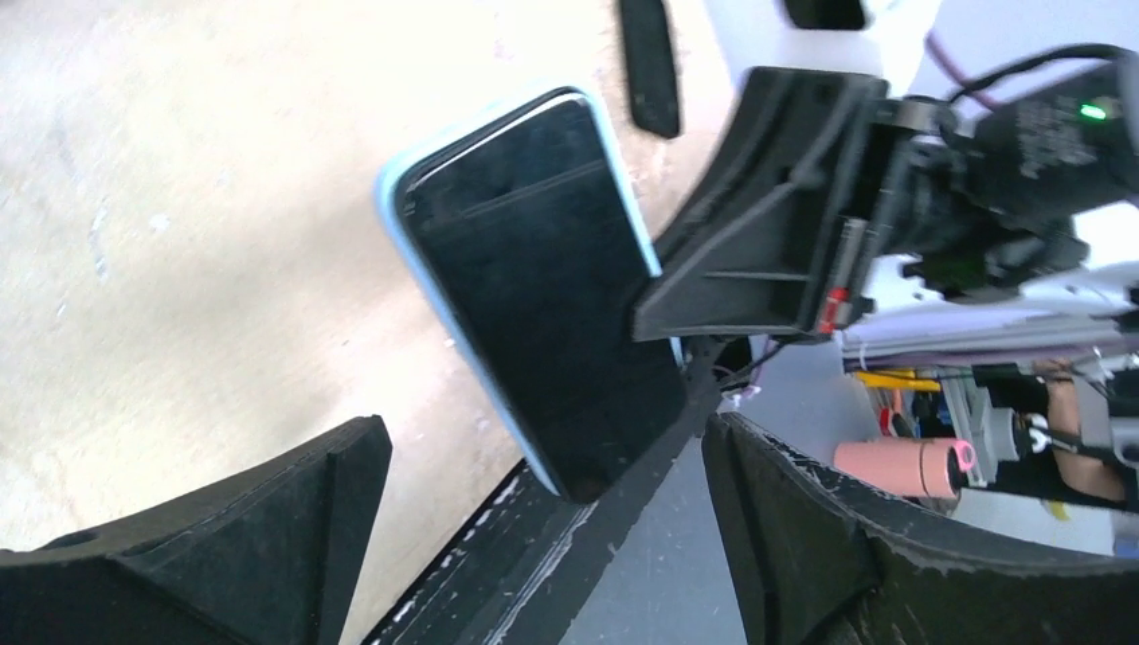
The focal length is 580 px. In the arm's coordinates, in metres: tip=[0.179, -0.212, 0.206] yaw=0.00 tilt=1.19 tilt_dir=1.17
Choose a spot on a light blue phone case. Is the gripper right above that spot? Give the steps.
Light blue phone case: pixel (408, 157)
Going straight down, the gripper lands at: (278, 430)
Offset right in the picture ≈ -0.033 m, ignoring height (the point only appears right of the landing spot because of the viewpoint)
Offset up in the picture ≈ 0.069 m
Picture right, in the arm's axes = (cos(yaw), sin(yaw)) = (cos(0.00), sin(0.00)) = (1.000, 0.000)
Picture up, in the arm's axes = (-sin(yaw), cos(yaw)) = (0.000, 1.000)
Move = offset right × picture right + offset up × picture up = -0.033 × (1.000, 0.000) + 0.069 × (0.000, 1.000) = (-0.033, 0.069) m
Target = tip + move = (0.179, -0.212) + (-0.033, 0.069) = (0.146, -0.143) m
Length of the move = √((-0.033)² + 0.069²) = 0.076 m
Lined up (within 0.02 m)? 0.076 ≥ 0.02, so no
